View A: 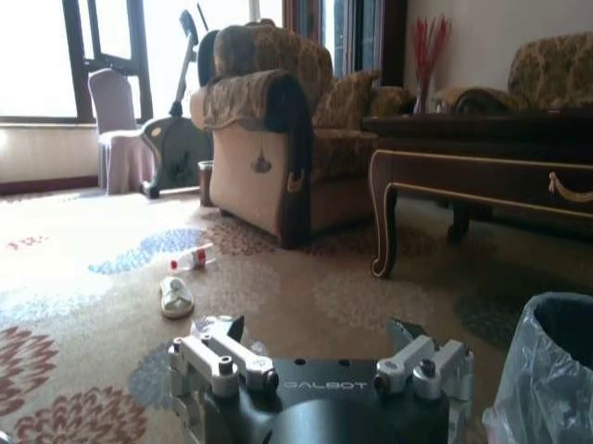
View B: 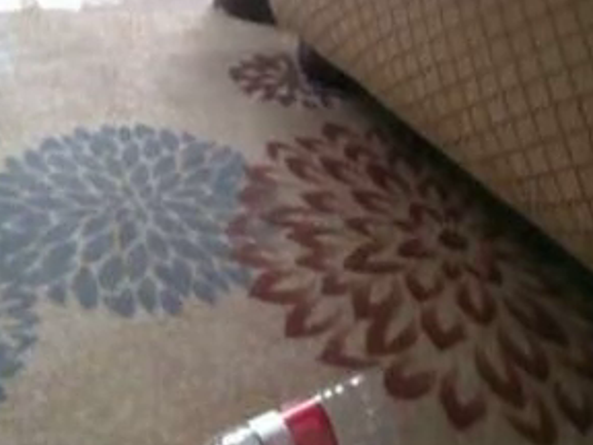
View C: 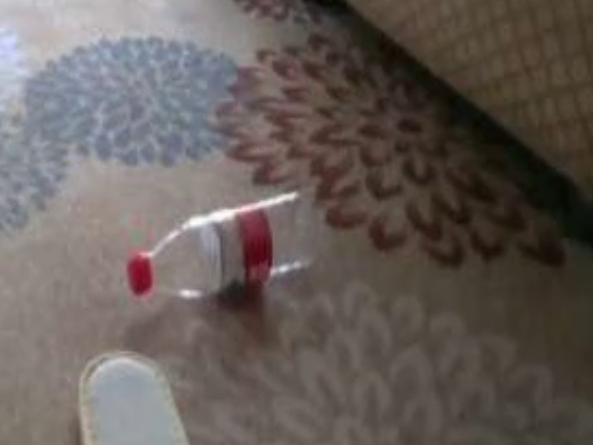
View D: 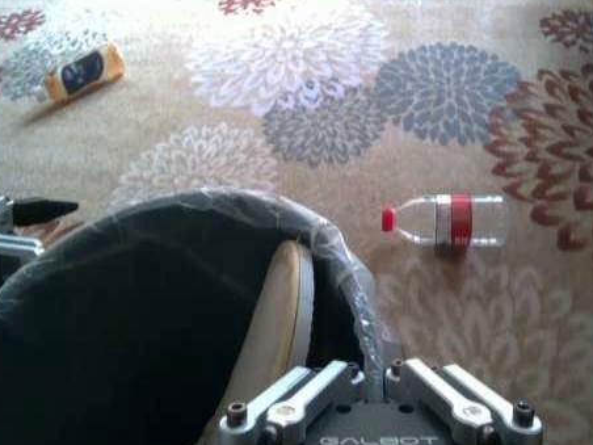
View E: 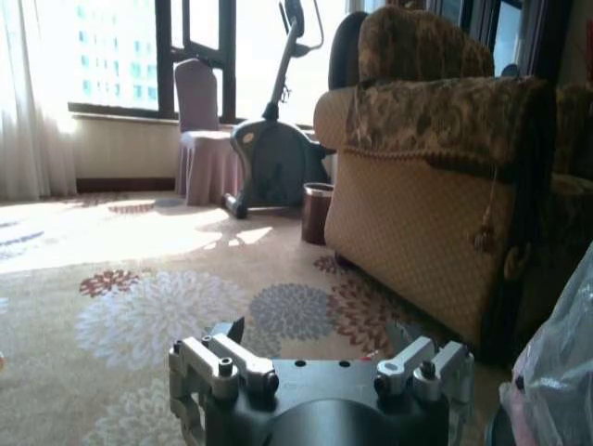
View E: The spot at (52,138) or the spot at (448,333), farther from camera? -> spot at (52,138)
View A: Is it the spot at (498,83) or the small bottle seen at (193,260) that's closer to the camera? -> small bottle seen at (193,260)
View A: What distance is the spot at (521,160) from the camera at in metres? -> 0.87
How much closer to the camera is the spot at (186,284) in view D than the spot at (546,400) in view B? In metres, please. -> 0.37
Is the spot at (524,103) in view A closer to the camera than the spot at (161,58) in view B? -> nope
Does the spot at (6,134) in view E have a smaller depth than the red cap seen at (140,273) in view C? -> nope
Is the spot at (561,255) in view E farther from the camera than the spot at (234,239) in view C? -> yep
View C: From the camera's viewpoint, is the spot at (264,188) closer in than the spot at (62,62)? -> yep
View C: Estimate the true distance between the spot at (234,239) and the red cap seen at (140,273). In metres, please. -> 0.10
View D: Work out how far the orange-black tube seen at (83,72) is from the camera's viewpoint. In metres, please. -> 1.15
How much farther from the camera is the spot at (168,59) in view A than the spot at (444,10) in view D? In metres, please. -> 2.34
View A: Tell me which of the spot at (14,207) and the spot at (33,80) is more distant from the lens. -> spot at (33,80)
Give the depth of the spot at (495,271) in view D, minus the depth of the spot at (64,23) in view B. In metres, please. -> -0.60
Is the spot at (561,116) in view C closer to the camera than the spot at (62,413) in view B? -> nope
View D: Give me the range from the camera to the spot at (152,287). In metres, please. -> 0.27
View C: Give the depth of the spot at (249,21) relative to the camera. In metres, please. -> 1.33
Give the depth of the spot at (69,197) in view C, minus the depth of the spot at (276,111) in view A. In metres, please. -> -0.54
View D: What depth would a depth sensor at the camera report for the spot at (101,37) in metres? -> 1.40
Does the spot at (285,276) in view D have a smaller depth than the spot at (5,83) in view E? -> yep
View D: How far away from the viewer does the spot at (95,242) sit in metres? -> 0.26
